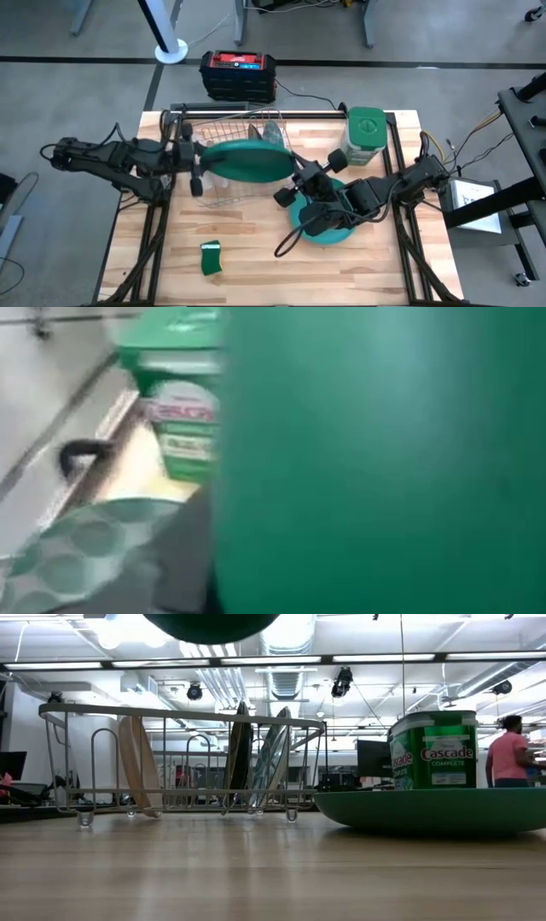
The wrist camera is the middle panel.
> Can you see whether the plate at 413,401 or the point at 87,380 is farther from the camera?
point at 87,380
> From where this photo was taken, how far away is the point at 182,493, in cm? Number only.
67.3
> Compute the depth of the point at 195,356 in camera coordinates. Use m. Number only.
0.556
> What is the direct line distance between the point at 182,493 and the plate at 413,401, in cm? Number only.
63.5
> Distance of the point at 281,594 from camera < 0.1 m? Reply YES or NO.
YES
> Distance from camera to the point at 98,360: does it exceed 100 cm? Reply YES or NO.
YES
